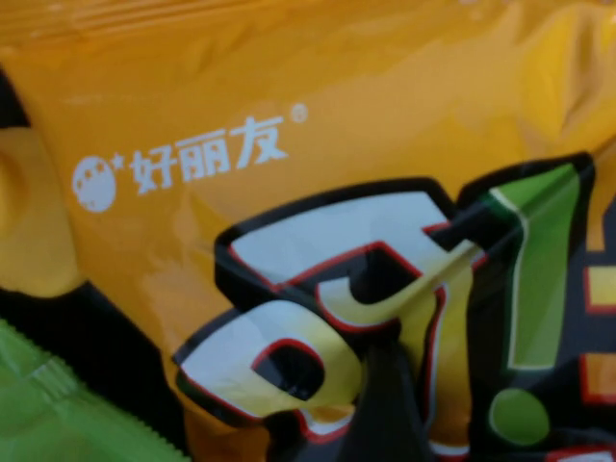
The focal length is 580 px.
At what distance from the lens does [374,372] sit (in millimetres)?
97

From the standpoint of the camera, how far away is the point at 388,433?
78 mm

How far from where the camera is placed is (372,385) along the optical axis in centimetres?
9.3

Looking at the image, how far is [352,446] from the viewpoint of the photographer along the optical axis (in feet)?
0.251

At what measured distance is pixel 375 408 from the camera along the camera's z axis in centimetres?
8.5

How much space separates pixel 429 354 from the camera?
0.504ft
